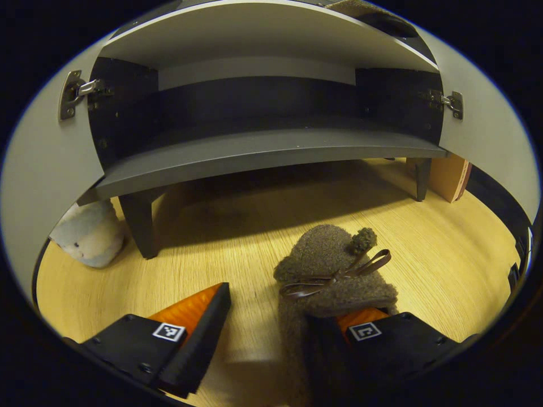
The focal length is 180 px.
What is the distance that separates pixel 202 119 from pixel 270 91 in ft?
0.612

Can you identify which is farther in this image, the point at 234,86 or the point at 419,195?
the point at 234,86

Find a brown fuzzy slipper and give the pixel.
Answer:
[328, 266]

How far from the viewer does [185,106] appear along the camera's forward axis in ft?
1.121

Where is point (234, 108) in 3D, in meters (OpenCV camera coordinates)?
(-0.091, -0.270, 0.389)

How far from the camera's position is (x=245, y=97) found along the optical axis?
370 millimetres

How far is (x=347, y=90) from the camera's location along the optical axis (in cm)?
37.7

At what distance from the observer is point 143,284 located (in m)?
0.144

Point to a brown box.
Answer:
[447,178]

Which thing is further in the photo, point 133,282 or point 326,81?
point 326,81

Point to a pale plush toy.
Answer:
[88, 234]

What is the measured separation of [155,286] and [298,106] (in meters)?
0.518

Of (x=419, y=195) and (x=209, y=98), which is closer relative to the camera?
(x=419, y=195)

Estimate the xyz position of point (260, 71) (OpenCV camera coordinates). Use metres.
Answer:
(-0.023, -0.347, 0.311)

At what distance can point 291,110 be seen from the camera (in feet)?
1.389

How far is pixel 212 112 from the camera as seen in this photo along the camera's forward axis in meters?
0.381

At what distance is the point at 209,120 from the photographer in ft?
1.283

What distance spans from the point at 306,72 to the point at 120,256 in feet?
1.832

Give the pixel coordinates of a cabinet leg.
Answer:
(141, 224)

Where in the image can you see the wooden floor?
(246, 238)

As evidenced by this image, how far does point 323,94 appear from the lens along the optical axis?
0.387m

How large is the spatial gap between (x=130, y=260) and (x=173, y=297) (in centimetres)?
9.6
